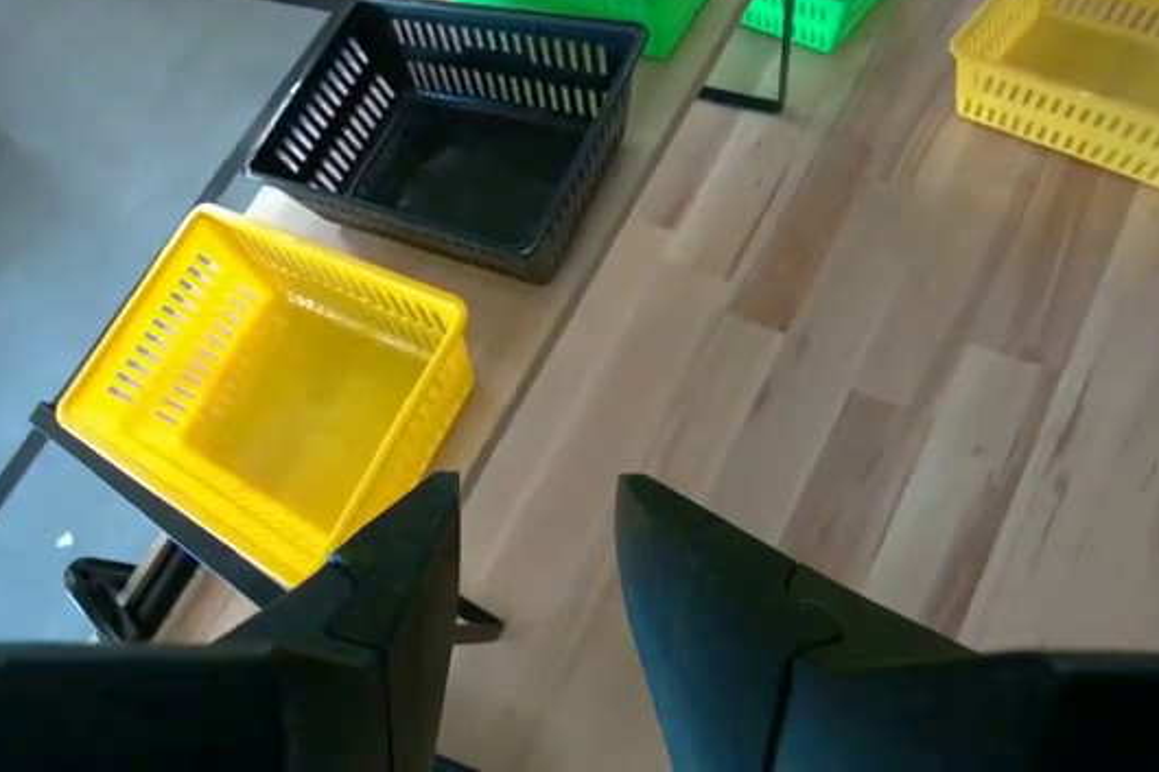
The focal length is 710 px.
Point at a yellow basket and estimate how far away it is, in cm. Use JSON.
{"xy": [270, 390], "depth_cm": 34.8}
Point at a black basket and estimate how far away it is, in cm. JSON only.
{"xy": [445, 136], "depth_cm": 38.2}
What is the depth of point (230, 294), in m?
0.359
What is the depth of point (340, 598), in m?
0.066
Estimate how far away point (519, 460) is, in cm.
44.5
